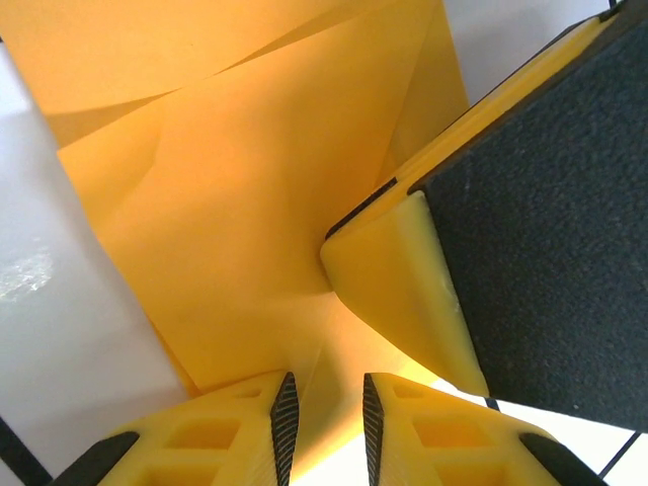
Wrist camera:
(1) What's the range from the camera to the paper at (x=233, y=201)? [inches]
Solution: approx. 3.3 inches
(2) Tell me how far into the scene the spot at pixel (x=632, y=61) sits, measured from the camera. [inches]
Solution: approx. 1.5 inches
(3) The spot at pixel (x=66, y=61) closer than the spot at pixel (x=349, y=405)? Yes or no?
Solution: yes
